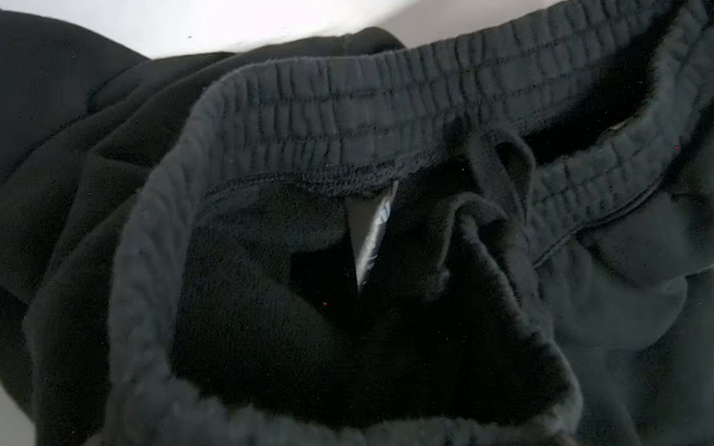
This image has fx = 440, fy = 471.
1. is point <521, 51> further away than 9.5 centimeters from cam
yep
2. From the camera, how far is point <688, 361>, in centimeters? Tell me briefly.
Along the camera's viewing axis, point <688, 361> is 24.5 centimeters out.
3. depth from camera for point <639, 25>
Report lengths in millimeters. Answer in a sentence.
Relative to the camera, point <639, 25> sits at a depth of 190 millimeters.
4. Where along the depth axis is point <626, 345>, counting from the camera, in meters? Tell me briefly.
From the lens, point <626, 345> is about 0.221 meters away.
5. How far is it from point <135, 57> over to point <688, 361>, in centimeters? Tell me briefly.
The 3D distance between point <135, 57> and point <688, 361> comes to 32.1 centimeters.
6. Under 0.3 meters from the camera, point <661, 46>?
yep
